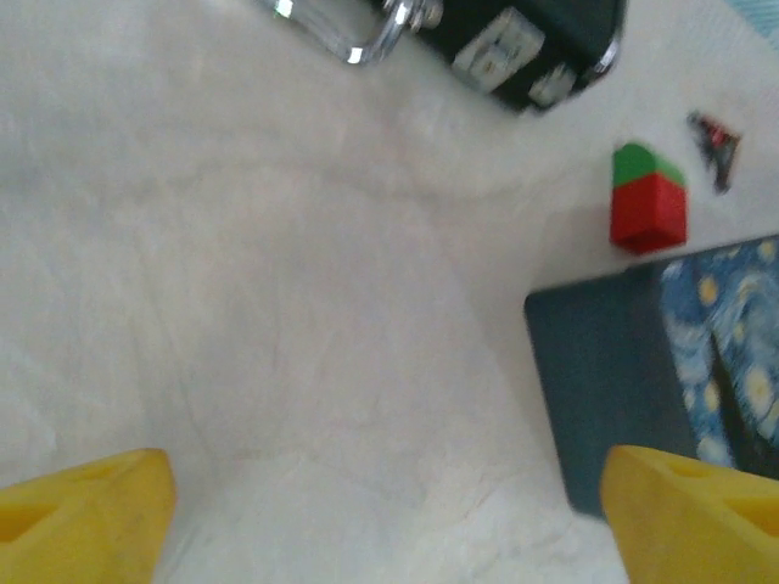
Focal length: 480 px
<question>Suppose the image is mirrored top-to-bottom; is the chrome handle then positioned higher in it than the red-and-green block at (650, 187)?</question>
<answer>No</answer>
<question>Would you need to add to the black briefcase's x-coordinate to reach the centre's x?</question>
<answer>No</answer>
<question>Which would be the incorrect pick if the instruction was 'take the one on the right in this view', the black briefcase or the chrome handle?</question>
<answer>The chrome handle</answer>
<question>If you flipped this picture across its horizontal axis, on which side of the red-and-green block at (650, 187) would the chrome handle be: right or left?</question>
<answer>Left</answer>
